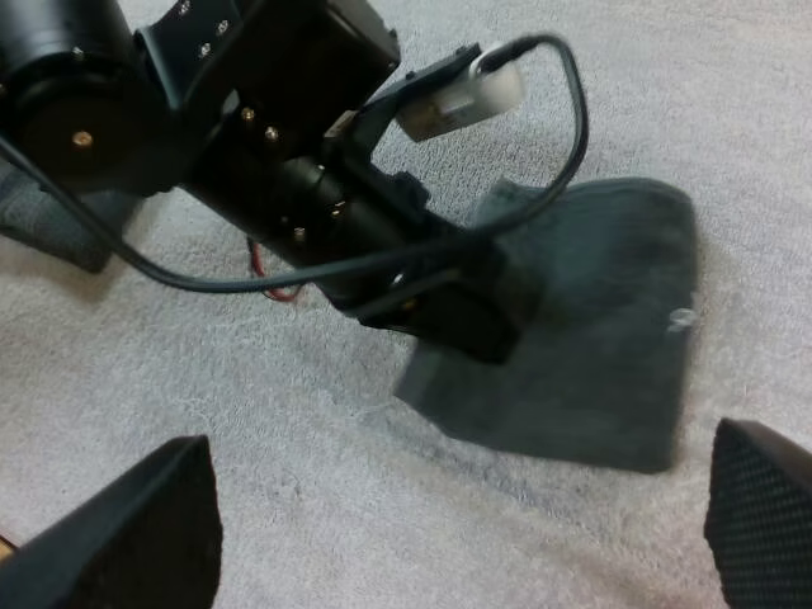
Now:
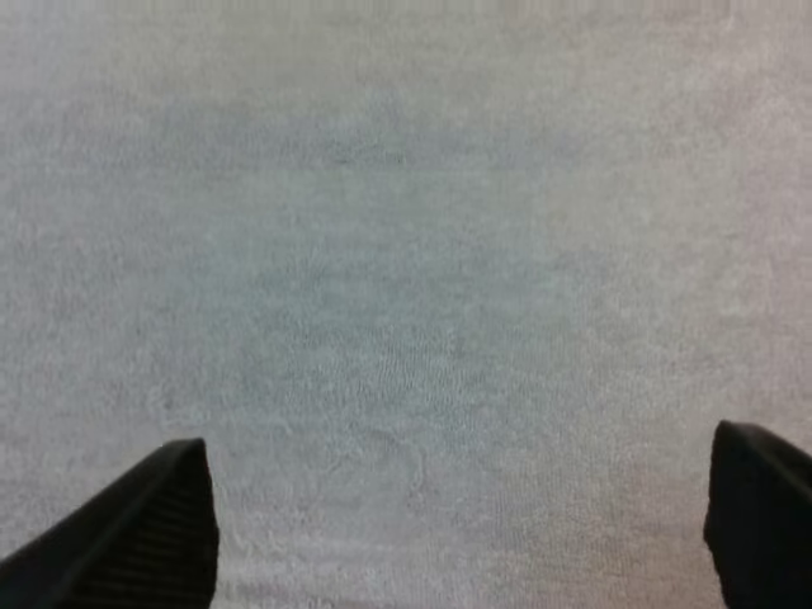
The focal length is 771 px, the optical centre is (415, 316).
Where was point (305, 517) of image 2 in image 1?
[750, 395]
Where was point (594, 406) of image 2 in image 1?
out of view
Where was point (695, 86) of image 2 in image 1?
out of view
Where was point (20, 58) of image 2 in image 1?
out of view
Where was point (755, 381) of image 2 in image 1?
out of view
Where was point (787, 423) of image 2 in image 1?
out of view
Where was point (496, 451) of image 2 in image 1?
out of view
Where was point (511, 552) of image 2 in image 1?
out of view
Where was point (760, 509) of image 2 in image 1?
on the gripper
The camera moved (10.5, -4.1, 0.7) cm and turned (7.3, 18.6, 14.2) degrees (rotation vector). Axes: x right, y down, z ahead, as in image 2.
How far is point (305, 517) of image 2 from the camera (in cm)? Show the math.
Match in image 1: (750, 395)
Lens distortion: small
Corrected for the turn = (750, 395) rotated by (-7.3, -18.6, -14.2) degrees = (506, 435)
Shift in x = 506 - 305 = 201 px
Pixels from centre = 506 - 415 = 91 px
Depth = (focal length × move right - pixels from centre × move ahead) / shift = (771 × 10.5 - 91 × 0.7) / 201 = (8095.5 - 63.7) / 201 = 8031.8 / 201 = 40.0 cm
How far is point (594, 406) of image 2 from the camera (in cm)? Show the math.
Match in image 1: out of view, so can't triangulate
Depth ≈ 41.7 cm
